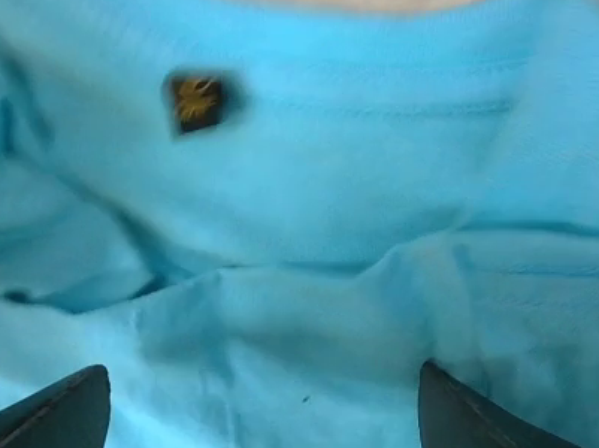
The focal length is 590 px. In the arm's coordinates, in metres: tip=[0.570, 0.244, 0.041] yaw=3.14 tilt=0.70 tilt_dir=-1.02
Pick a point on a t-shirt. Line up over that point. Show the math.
T-shirt: pixel (495, 188)
Where the gripper would land: (284, 360)
Offset right in the image ≈ 0.050 m
Offset up in the image ≈ 0.048 m
Image right, in the arm's axes = (cos(yaw), sin(yaw)) = (cos(3.14), sin(3.14)) = (-1.000, 0.002)
Image up, in the arm's axes = (-sin(yaw), cos(yaw)) = (-0.002, -1.000)
Move = offset right × image right + offset up × image up = 0.050 × (-1.000, 0.002) + 0.048 × (-0.002, -1.000) = (-0.050, -0.048) m
Target = tip + move = (0.570, 0.244) + (-0.050, -0.048) = (0.520, 0.196) m
Length of the move = √((-0.050)² + (-0.048)²) = 0.069 m
Lined up before moving (within 0.02 m)? 0.069 ≥ 0.02, so no
